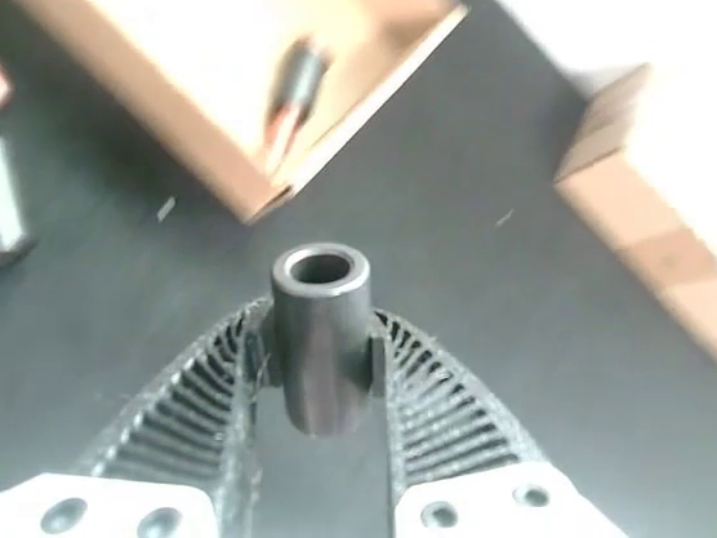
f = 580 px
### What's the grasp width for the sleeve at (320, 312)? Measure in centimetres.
2.2 cm

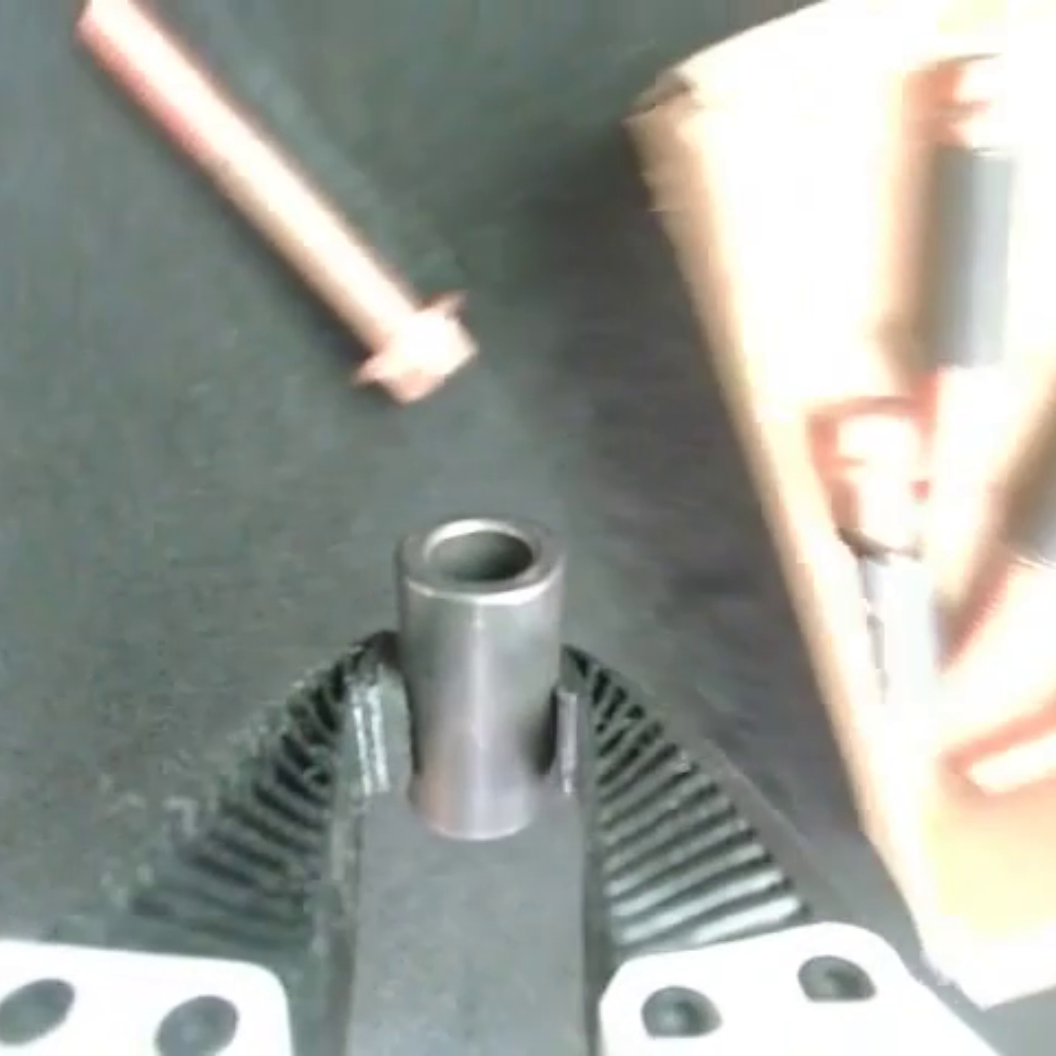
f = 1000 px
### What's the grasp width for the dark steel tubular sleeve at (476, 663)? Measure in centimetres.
1.9 cm

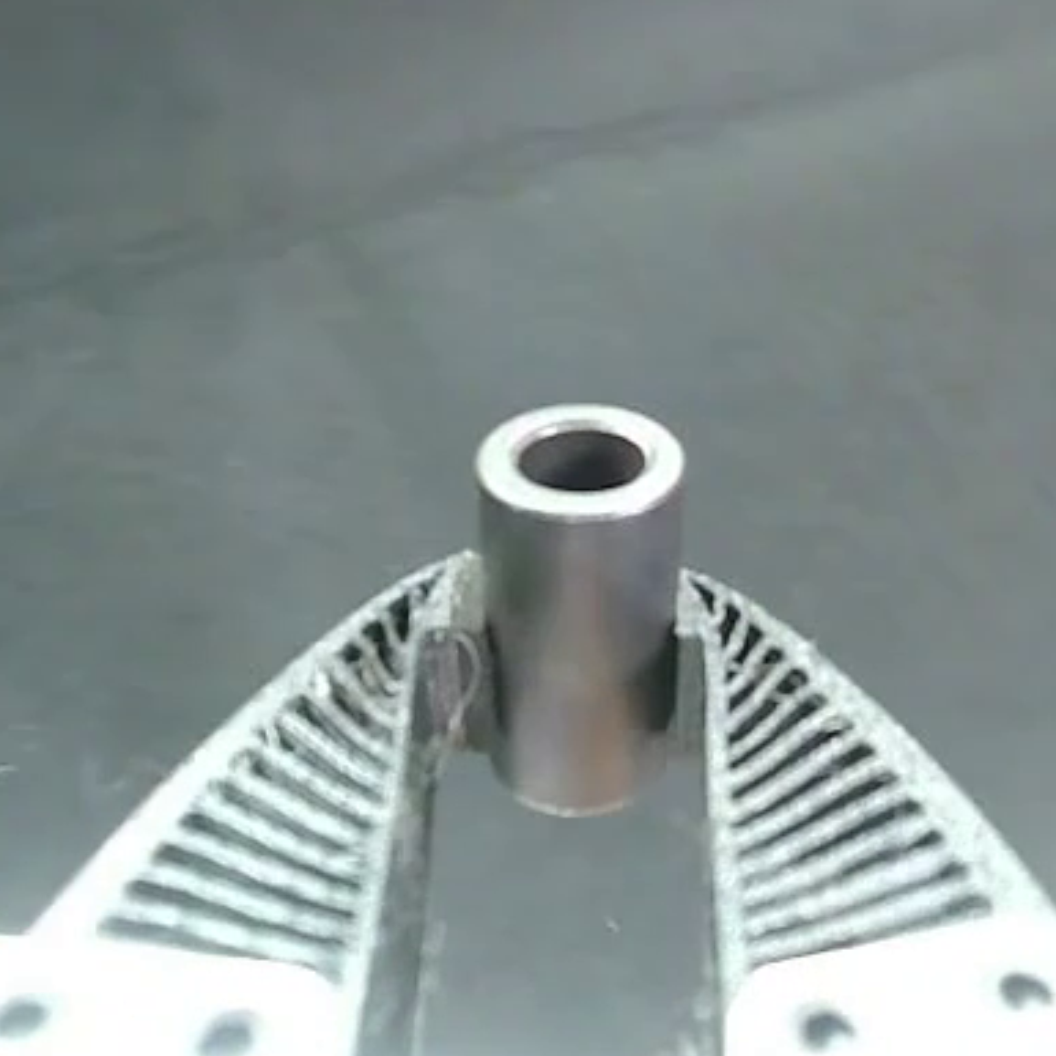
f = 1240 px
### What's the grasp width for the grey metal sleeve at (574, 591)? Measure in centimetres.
1.9 cm

